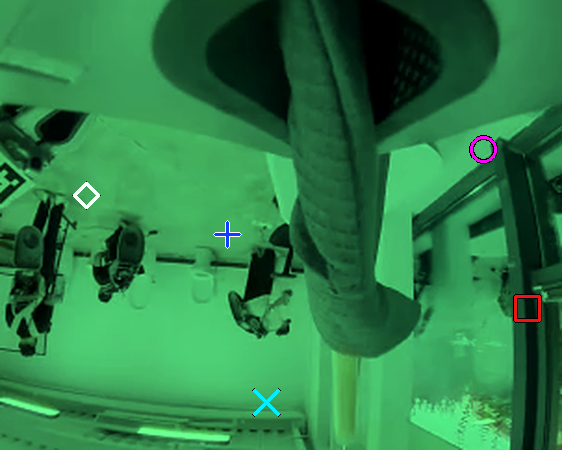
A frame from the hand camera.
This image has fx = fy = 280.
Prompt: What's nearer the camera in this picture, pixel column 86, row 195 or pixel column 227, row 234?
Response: That's pixel column 86, row 195.

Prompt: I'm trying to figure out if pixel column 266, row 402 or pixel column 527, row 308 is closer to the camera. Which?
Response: Pixel column 527, row 308 is nearer.

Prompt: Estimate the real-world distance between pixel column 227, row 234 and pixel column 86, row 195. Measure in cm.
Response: I get 165 centimetres.

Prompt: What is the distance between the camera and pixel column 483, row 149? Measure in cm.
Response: The camera is 106 centimetres from pixel column 483, row 149.

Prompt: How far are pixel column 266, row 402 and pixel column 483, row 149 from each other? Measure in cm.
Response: Estimated: 424 centimetres.

